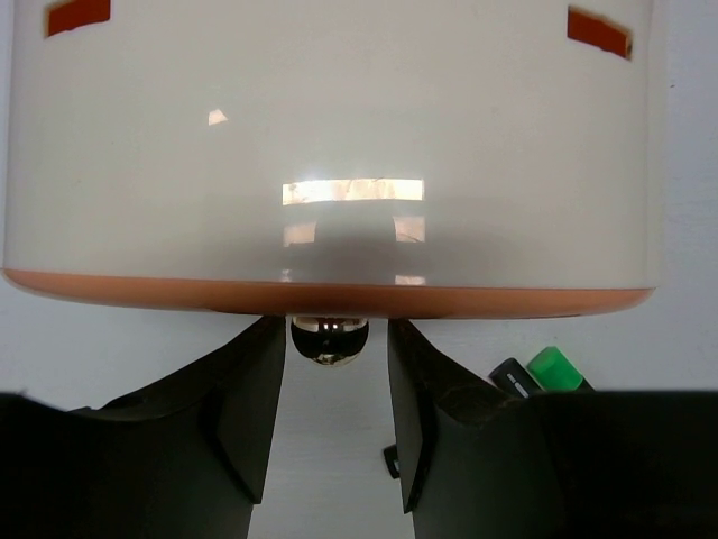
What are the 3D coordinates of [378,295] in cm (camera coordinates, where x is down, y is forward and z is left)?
(0.4, 8.9, -0.6)

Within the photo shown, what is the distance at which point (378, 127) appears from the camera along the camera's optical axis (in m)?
0.086

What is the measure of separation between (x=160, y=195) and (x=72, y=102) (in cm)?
3.1

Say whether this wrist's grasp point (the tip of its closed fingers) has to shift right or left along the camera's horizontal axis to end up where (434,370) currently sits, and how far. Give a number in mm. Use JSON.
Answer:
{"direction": "right", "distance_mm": 23}

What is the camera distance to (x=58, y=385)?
0.342 m

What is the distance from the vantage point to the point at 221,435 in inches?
3.03

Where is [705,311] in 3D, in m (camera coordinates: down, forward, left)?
(0.030, 0.343, -0.280)

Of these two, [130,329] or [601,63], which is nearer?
[601,63]

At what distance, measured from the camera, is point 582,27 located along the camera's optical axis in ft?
0.305

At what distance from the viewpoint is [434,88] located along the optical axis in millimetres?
87

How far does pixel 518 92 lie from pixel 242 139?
2.24 inches

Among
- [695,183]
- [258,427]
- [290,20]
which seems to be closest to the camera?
[290,20]

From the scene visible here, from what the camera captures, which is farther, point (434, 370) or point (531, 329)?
point (531, 329)

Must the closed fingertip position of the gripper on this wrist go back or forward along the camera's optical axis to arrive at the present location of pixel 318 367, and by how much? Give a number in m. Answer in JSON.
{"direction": "forward", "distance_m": 0.194}

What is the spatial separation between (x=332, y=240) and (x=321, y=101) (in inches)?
1.06

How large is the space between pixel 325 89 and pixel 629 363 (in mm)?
360

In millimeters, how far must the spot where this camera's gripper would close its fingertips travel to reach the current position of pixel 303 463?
240

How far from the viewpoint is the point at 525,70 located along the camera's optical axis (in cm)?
9.0

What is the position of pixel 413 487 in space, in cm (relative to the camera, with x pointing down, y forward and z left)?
(4.0, 8.2, -1.2)

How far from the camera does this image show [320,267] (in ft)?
0.287

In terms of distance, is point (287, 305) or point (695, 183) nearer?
point (287, 305)

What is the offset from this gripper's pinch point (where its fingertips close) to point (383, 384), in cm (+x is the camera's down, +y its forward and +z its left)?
(7.0, 19.4, -3.1)

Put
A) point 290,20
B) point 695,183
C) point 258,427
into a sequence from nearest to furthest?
point 290,20, point 258,427, point 695,183

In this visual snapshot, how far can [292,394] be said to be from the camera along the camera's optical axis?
0.344 metres

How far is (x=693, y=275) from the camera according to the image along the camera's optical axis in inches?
13.46

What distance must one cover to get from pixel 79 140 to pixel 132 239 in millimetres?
25

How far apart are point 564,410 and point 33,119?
120 mm
